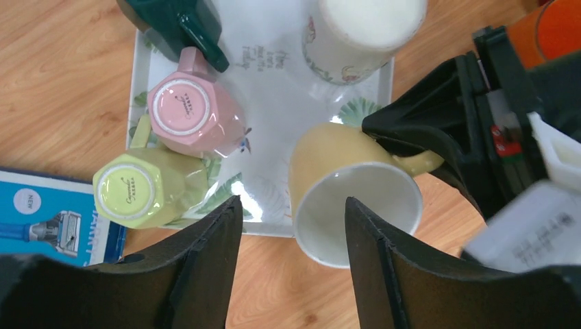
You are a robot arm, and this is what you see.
the pink mug at pixel column 199, row 126 approach depth from fingertips	10.2 centimetres.
fingertips to the leaf-print tray at pixel column 289, row 101	23.8 centimetres.
axial distance tip to the dark green mug at pixel column 182, row 20	19.9 centimetres.
the yellow-green mug at pixel column 150, row 185 sideways distance from gripper	12.1 centimetres to the left.
lateral correction for the dark green mug at pixel column 182, row 20	Left.
the yellow-green mug at pixel column 150, row 185 depth estimate	24.7 centimetres.
